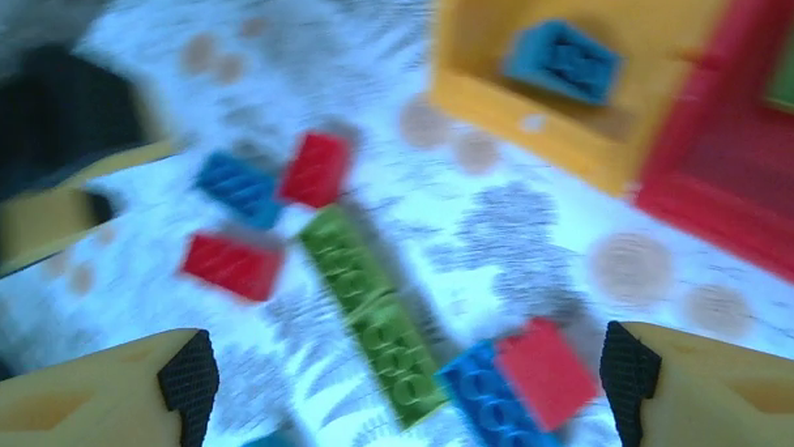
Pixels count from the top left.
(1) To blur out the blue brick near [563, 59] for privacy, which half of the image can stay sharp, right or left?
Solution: left
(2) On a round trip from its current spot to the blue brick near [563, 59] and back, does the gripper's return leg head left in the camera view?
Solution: yes
